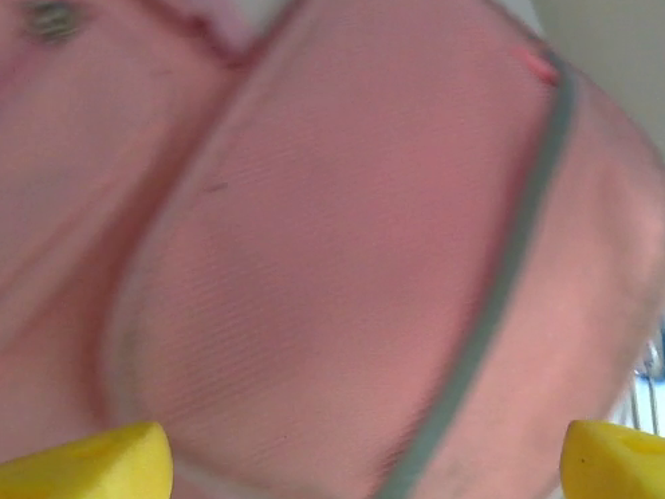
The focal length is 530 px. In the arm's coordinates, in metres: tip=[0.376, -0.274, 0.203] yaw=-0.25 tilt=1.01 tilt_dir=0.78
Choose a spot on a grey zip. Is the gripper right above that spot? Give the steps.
Grey zip: pixel (491, 334)
Where the gripper would land: (210, 444)
Offset right in the picture: about 0.075 m
Offset up in the picture: about 0.034 m
Picture right, in the arm's axes = (cos(yaw), sin(yaw)) = (cos(-0.25), sin(-0.25)) = (0.969, -0.247)
Picture up, in the arm's axes = (-sin(yaw), cos(yaw)) = (0.247, 0.969)
Move = offset right * picture right + offset up * picture up = 0.075 * (0.969, -0.247) + 0.034 * (0.247, 0.969) = (0.081, 0.014) m
Target = tip + move = (0.376, -0.274) + (0.081, 0.014) = (0.457, -0.260) m
Length of the move = sqrt(0.081^2 + 0.014^2) = 0.082 m
Lined up (within 0.02 m)? 0.082 >= 0.02, so no
